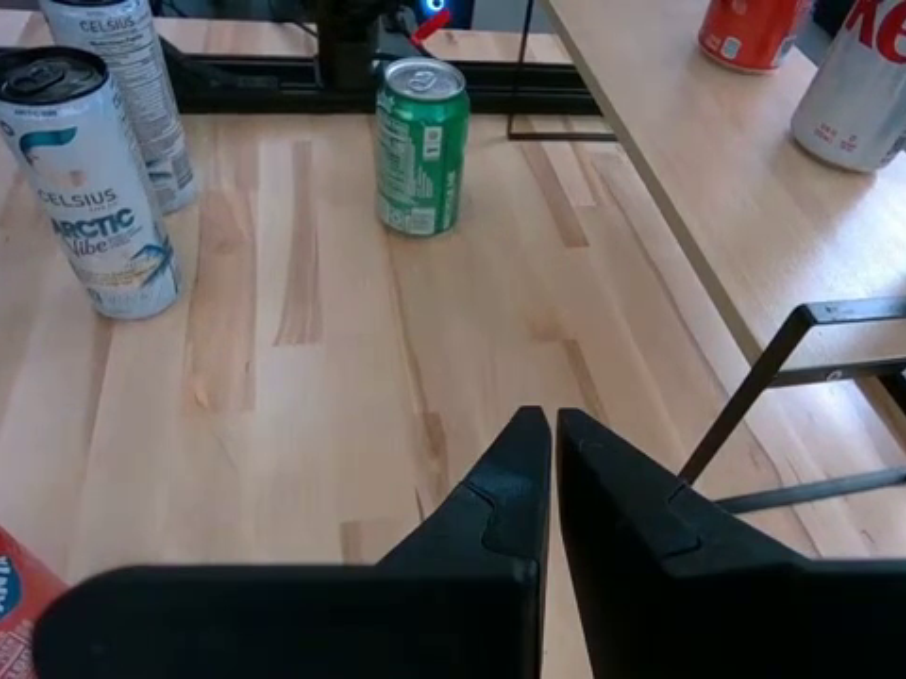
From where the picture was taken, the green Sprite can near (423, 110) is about 40.4 cm away.
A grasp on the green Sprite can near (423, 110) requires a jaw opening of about 6.3 cm.
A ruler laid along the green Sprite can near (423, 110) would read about 12.5 cm.
